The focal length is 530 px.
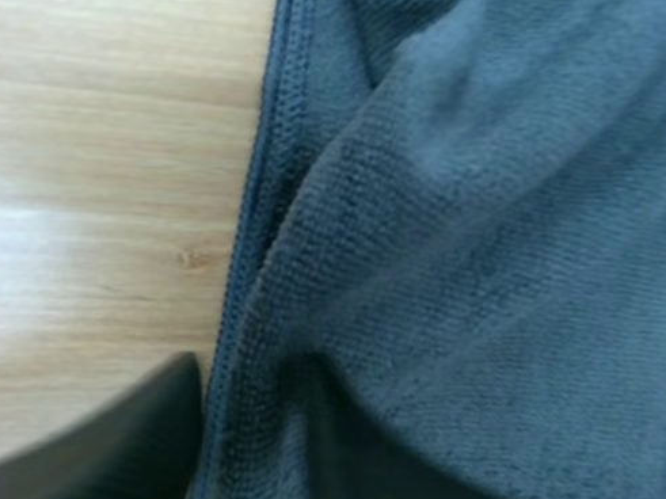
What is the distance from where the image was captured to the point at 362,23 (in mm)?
131

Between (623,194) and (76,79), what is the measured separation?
0.515ft

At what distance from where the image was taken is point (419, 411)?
0.148m

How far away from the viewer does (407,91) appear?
12.1 centimetres

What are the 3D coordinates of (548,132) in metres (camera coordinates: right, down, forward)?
(0.057, -0.031, 0.139)

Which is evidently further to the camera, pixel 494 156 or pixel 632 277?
pixel 632 277

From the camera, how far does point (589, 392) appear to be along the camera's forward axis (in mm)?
169

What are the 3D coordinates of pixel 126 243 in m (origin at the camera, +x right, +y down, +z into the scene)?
(-0.054, -0.002, 0.136)

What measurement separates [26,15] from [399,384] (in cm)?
13.2

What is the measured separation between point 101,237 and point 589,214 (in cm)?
13.7

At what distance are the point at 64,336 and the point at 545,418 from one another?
0.462 ft

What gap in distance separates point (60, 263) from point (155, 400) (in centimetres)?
5.8

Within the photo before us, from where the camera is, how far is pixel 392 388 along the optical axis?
0.462 feet

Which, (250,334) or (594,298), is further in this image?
(594,298)

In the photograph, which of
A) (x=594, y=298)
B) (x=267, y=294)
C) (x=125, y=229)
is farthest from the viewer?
(x=594, y=298)

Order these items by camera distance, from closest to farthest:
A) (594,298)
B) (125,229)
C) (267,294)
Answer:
1. (267,294)
2. (125,229)
3. (594,298)

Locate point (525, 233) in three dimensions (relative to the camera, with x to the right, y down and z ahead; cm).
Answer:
(5.4, -0.4, 14.8)

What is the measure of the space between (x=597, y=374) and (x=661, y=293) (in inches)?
1.39

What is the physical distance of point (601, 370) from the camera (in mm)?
169

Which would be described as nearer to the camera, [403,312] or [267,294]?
[267,294]

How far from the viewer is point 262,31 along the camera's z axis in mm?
141

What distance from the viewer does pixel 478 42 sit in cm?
13.7

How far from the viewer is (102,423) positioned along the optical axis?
0.081 metres
